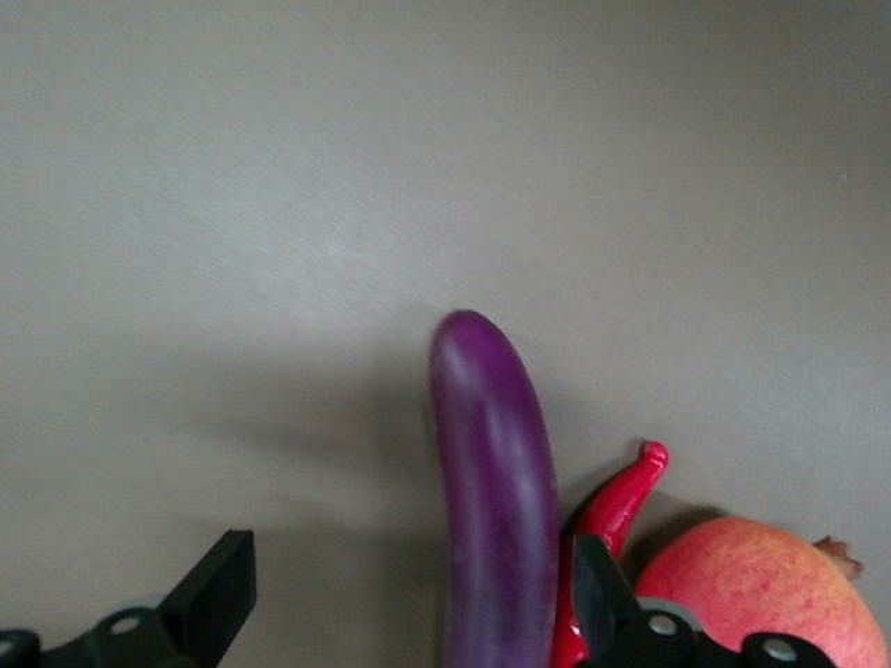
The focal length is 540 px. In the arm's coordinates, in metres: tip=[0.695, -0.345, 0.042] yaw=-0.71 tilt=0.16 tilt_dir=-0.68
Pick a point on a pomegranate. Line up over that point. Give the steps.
Pomegranate: pixel (746, 576)
Going straight down, the gripper lands at: (403, 488)
Offset right in the image: about 0.114 m
Offset up in the image: about -0.022 m
Image right, in the arm's axes = (cos(yaw), sin(yaw)) = (cos(-0.71), sin(-0.71)) = (0.758, -0.652)
Image up, in the arm's axes = (-sin(yaw), cos(yaw)) = (0.652, 0.758)
Move = offset right * image right + offset up * image up = 0.114 * (0.758, -0.652) + (-0.022) * (0.652, 0.758) = (0.072, -0.091) m
New position = tip + move = (0.695, -0.345) + (0.072, -0.091) = (0.767, -0.436) m
Length of the move = sqrt(0.072^2 + (-0.091)^2) = 0.116 m
Already lined up (within 0.02 m)? 0.116 >= 0.02, so no
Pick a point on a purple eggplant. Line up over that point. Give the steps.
Purple eggplant: pixel (503, 511)
Going straight down, the gripper lands at: (403, 488)
Offset right in the image: about 0.031 m
Offset up in the image: about 0.002 m
Image right, in the arm's axes = (cos(yaw), sin(yaw)) = (cos(-0.71), sin(-0.71)) = (0.758, -0.652)
Image up, in the arm's axes = (-sin(yaw), cos(yaw)) = (0.652, 0.758)
Move = offset right * image right + offset up * image up = 0.031 * (0.758, -0.652) + 0.002 * (0.652, 0.758) = (0.025, -0.019) m
New position = tip + move = (0.695, -0.345) + (0.025, -0.019) = (0.720, -0.364) m
Length of the move = sqrt(0.025^2 + (-0.019)^2) = 0.031 m
Already lined up (within 0.02 m)? 0.031 >= 0.02, so no
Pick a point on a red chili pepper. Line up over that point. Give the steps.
Red chili pepper: pixel (610, 514)
Going straight down, the gripper lands at: (403, 488)
Offset right in the image: about 0.081 m
Offset up in the image: about -0.011 m
Image right, in the arm's axes = (cos(yaw), sin(yaw)) = (cos(-0.71), sin(-0.71)) = (0.758, -0.652)
Image up, in the arm's axes = (-sin(yaw), cos(yaw)) = (0.652, 0.758)
Move = offset right * image right + offset up * image up = 0.081 * (0.758, -0.652) + (-0.011) * (0.652, 0.758) = (0.054, -0.061) m
New position = tip + move = (0.695, -0.345) + (0.054, -0.061) = (0.749, -0.406) m
Length of the move = sqrt(0.054^2 + (-0.061)^2) = 0.081 m
Already lined up (within 0.02 m)? 0.081 >= 0.02, so no
